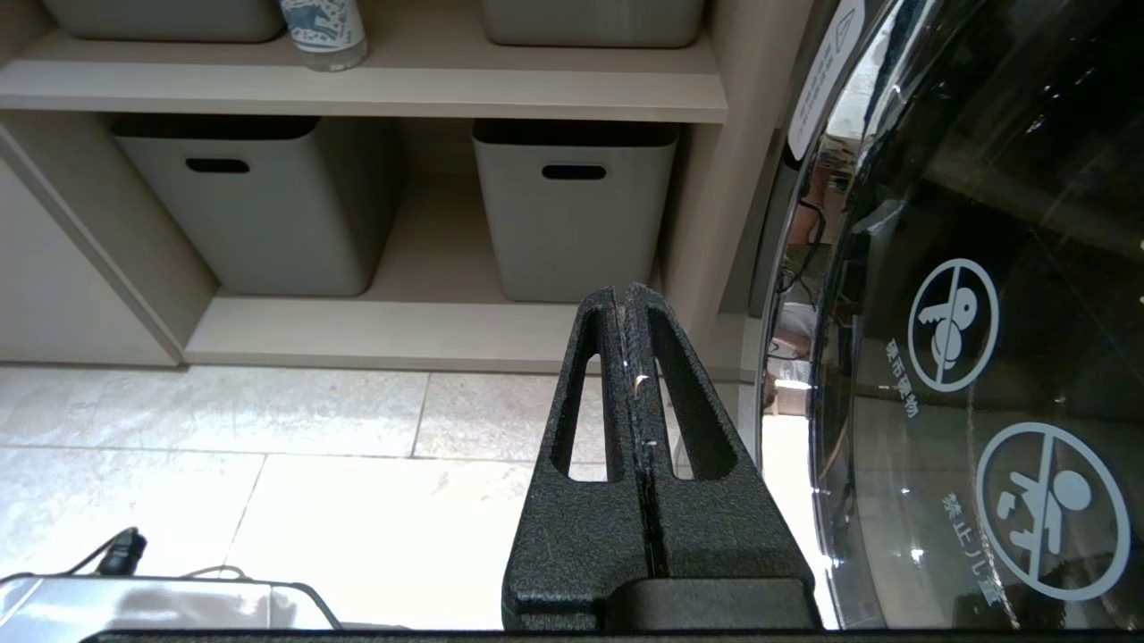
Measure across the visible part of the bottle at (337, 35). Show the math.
Real size ≈ 7.0 cm
Edges: (290, 35), (365, 35)
Size in pixels = 365 - 290 = 75 px
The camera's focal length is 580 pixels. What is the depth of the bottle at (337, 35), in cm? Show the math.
Depth = focal length × real size / size in pixels = 580 × 7.0 / 75 = 54.1 cm
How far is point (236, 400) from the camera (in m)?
0.86
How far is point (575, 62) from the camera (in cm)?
59.9
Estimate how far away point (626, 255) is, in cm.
84.1
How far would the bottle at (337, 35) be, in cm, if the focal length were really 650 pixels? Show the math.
Depth = focal length × real size / size in pixels = 650 × 7.0 / 75 = 60.7 cm
